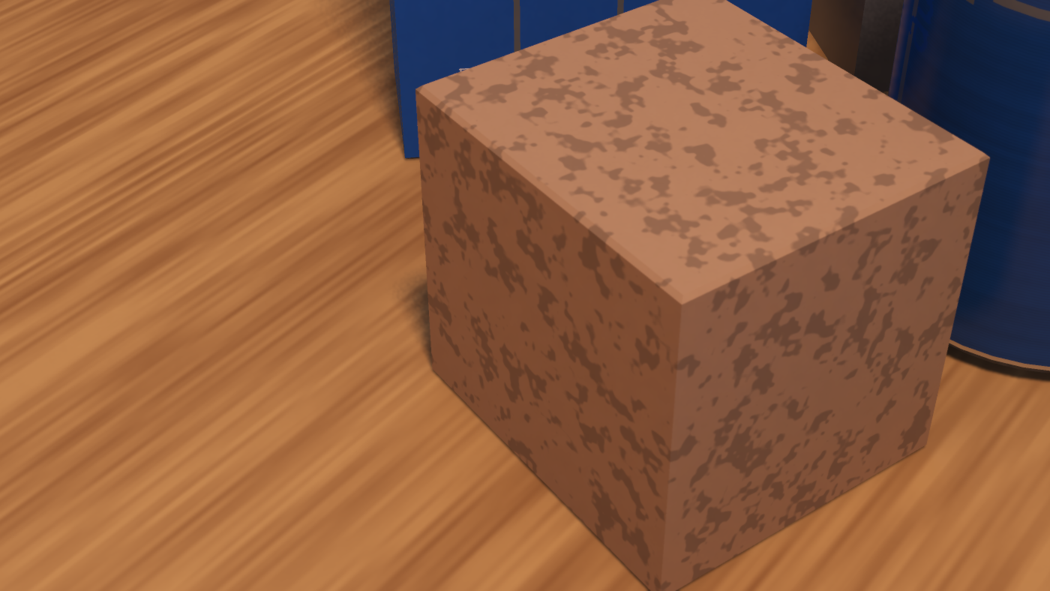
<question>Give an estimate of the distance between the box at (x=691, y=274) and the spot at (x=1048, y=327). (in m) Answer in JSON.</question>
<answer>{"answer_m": 0.097}</answer>
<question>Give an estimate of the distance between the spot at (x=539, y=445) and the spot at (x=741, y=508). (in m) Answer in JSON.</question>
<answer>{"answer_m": 0.037}</answer>
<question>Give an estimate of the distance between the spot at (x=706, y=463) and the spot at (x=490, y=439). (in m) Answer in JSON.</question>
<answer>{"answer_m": 0.055}</answer>
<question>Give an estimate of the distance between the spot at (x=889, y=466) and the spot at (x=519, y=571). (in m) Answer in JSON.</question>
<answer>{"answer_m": 0.068}</answer>
